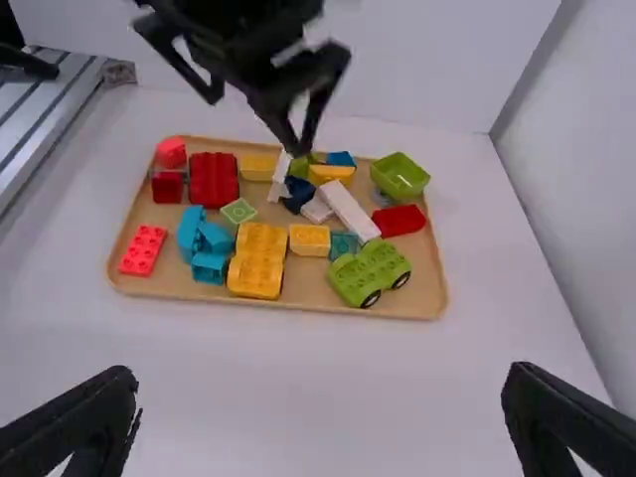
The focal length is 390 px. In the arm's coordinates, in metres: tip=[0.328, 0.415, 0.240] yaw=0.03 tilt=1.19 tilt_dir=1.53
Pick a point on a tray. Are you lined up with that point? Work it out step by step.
Tray: at (200, 292)
Spot straight below the gripper: below the picture
Error right in the picture ≈ -0.085 m
Error up in the picture ≈ 0.201 m
Picture right, in the arm's axes = (cos(yaw), sin(yaw)) = (cos(0.03), sin(0.03)) = (1.000, 0.030)
Picture up, in the arm's axes = (-sin(yaw), cos(yaw)) = (-0.030, 1.000)
Move = error right × picture right + error up × picture up = -0.085 × (1.000, 0.030) + 0.201 × (-0.030, 1.000) = (-0.091, 0.198) m
New position = tip + move = (0.328, 0.415) + (-0.091, 0.198) = (0.237, 0.613) m
Distance to move = √((-0.091)² + 0.198²) = 0.218 m
Lined up (within 0.02 m)? 0.218 ≥ 0.02, so no
